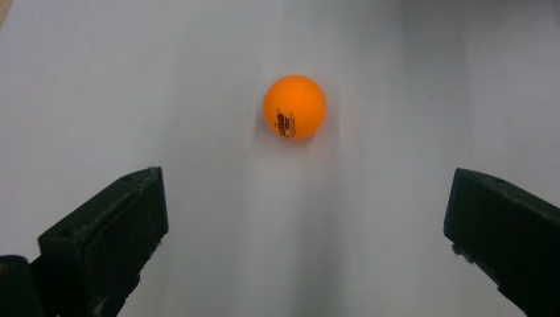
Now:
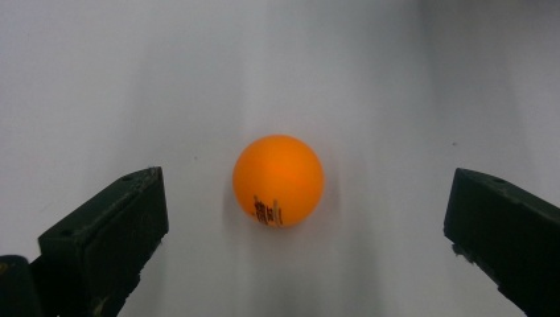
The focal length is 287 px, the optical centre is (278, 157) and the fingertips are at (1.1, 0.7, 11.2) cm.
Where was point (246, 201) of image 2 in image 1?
[271, 115]
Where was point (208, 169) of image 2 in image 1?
[244, 105]
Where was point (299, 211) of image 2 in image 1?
[308, 125]
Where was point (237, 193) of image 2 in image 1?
[265, 111]
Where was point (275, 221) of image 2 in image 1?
[290, 129]
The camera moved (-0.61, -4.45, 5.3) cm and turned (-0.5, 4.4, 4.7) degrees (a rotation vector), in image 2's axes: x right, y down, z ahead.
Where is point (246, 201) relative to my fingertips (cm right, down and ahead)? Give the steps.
In image 1: (271, 115)
Lens distortion: small
Corrected for the turn = (271, 115) rotated by (0.5, -4.4, -4.7) degrees = (245, 114)
Shift in y = 114 - 201 = -87 px
Pixels from centre = 114 - 157 = -43 px
Depth = (focal length * move down - pixels from centre * move ahead) / shift = (287 * (-4.45) - (-43) * 5.3) / (-87) = (-1277.15 - (-227.9)) / (-87) = -1049.25 / (-87) = 12.1 cm
Right of the camera = (x - centre x) * depth / focal length = (246 - 278) * 12.1 / 287 = -1.3 cm
Down from the camera = (y - centre y) * depth / focal length = (201 - 157) * 12.1 / 287 = 1.9 cm
From the fingertips = (right, down, depth) - fingertips = (-1.3, 1.9, 12.1) - (1.1, 0.7, 11.2) = (-2.4, 1.2, 0.9) cm
Is that point where the fingertips would close? maybe
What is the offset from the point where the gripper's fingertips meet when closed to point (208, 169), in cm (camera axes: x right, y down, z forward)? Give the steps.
In image 1: (244, 105)
Lens distortion: small
Corrected for the turn = (244, 105) rotated by (0.5, -4.4, -4.7) degrees = (217, 106)
Shift in y = 106 - 169 = -63 px
Pixels from centre = 106 - 157 = -51 px
Depth = (focal length * move down - pixels from centre * move ahead) / shift = (287 * (-4.45) - (-51) * 5.3) / (-63) = (-1277.15 - (-270.3)) / (-63) = -1006.85 / (-63) = 16.0 cm
Right of the camera = (x - centre x) * depth / focal length = (208 - 278) * 16.0 / 287 = -3.9 cm
Down from the camera = (y - centre y) * depth / focal length = (169 - 157) * 16.0 / 287 = 0.7 cm
From the fingertips = (right, down, depth) - fingertips = (-3.9, 0.7, 16.0) - (1.1, 0.7, 11.2) = (-5.0, 0.0, 4.8) cm
Is that point where the fingertips would close? no
